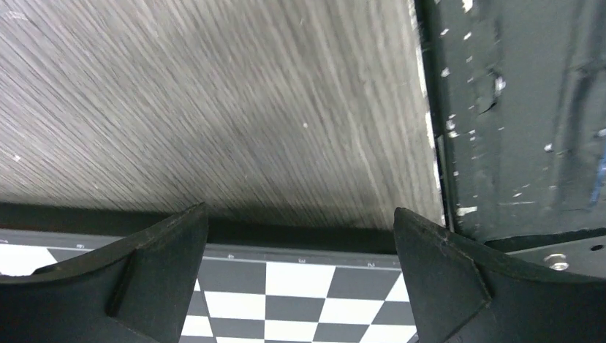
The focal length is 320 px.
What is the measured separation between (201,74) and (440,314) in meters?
0.114

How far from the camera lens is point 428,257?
0.349 ft

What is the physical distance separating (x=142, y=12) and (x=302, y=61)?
0.053m

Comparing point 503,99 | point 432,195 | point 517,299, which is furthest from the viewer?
point 432,195

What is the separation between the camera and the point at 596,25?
99mm

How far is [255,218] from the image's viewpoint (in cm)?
16.9

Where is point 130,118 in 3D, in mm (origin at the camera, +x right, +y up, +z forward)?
(-70, 22, 127)

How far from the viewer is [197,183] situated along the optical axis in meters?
0.152

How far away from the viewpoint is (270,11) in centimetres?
9.9

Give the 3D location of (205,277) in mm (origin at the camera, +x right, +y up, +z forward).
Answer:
(-53, -58, 173)

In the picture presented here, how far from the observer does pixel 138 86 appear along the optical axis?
0.386 ft

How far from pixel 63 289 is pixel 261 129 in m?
0.085

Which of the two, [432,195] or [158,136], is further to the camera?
[432,195]

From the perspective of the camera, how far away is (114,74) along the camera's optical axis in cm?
11.4

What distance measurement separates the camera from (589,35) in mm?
101

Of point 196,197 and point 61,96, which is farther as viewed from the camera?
point 196,197

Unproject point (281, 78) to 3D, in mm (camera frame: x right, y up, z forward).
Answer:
(-8, 34, 115)

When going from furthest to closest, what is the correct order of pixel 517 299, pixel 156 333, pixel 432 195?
pixel 432 195, pixel 156 333, pixel 517 299

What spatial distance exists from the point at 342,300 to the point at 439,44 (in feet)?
0.489

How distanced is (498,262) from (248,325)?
0.180 metres

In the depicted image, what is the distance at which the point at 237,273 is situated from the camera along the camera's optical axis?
0.558 feet

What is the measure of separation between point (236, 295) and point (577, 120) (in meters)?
0.185

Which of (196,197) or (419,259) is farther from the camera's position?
(196,197)
